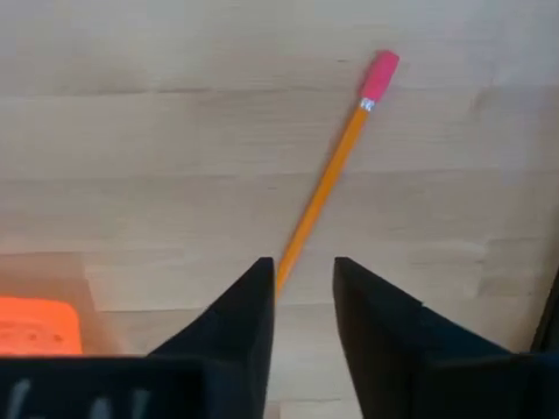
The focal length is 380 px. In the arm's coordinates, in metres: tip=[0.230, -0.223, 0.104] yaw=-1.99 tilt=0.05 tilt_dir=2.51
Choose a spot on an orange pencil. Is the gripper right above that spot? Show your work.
Orange pencil: at (382, 70)
Where the gripper would land: (296, 161)
Error right in the image ≈ 0.043 m
Error up in the image ≈ 0.050 m
Image right, in the arm's axes = (cos(yaw), sin(yaw)) = (cos(-1.99), sin(-1.99)) = (-0.407, -0.913)
Image up, in the arm's axes = (-sin(yaw), cos(yaw)) = (0.913, -0.407)
Move = error right × image right + error up × image up = 0.043 × (-0.407, -0.913) + 0.050 × (0.913, -0.407) = (0.028, -0.060) m
Target = tip + move = (0.230, -0.223) + (0.028, -0.060) = (0.258, -0.283) m
Length of the move = √(0.028² + (-0.060)²) = 0.066 m
Lined up (within 0.02 m)? 0.066 ≥ 0.02, so no
